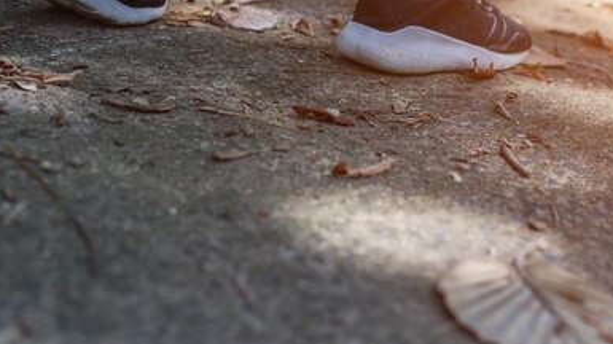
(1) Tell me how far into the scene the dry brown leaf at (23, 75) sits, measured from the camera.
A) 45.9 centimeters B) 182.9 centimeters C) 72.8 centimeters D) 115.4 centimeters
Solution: B) 182.9 centimeters
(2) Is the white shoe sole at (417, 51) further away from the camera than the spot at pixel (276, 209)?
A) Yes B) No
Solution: A) Yes
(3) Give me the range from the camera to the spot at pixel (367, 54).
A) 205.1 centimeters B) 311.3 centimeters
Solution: A) 205.1 centimeters
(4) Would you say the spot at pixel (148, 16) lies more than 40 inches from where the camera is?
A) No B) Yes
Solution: B) Yes
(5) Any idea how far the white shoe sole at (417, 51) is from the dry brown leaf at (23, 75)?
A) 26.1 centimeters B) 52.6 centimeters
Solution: B) 52.6 centimeters
